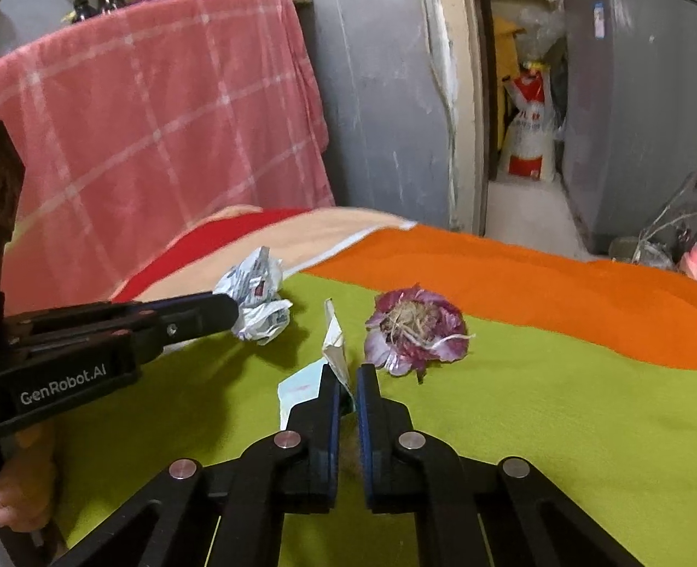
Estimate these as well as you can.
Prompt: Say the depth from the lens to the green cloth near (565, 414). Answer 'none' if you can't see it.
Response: 0.112m.

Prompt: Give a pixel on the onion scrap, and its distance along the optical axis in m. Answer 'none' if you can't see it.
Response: (414, 333), 0.148m

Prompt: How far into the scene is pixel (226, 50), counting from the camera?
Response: 0.301m.

